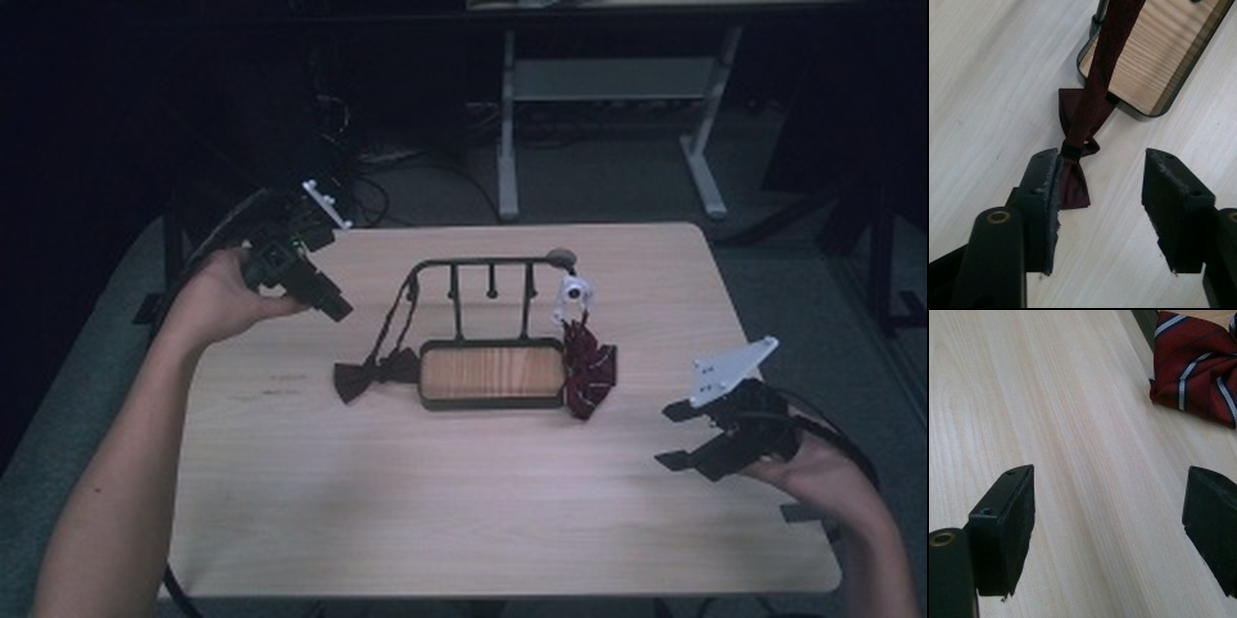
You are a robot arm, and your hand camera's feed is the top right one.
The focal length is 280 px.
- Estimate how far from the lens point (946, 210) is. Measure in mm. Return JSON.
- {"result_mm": 275}
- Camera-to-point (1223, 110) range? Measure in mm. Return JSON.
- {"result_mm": 296}
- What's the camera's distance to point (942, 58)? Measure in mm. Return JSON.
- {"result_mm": 284}
